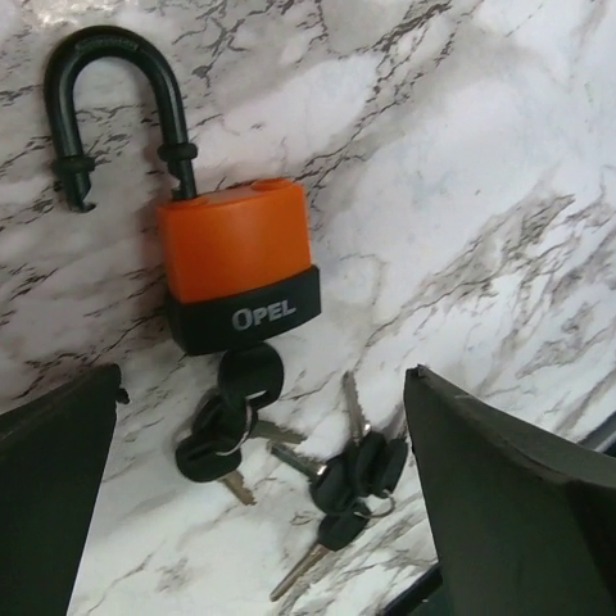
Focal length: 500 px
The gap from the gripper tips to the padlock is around 32 mm.
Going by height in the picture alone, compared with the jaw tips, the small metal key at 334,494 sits lower.
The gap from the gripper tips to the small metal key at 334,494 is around 100 mm.
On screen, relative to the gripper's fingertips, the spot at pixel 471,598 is lower.
